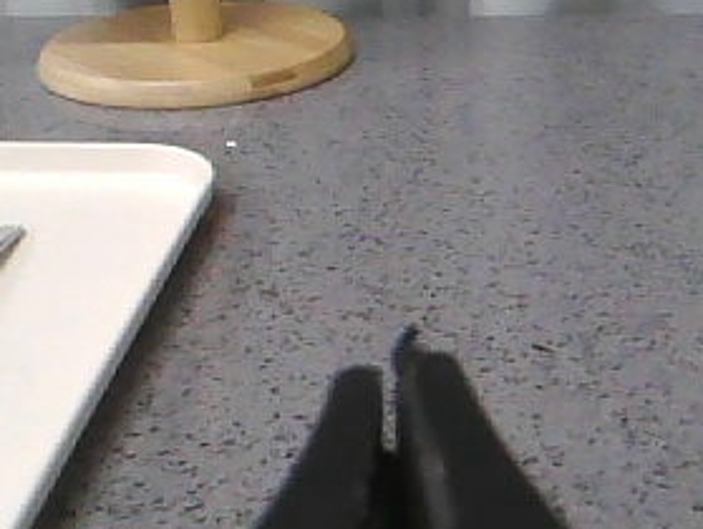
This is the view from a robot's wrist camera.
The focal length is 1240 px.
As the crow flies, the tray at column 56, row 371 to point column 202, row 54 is 262 millimeters.
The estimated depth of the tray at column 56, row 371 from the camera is 342 millimeters.
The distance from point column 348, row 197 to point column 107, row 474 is 171 millimeters.
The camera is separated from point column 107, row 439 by 315 millimeters.
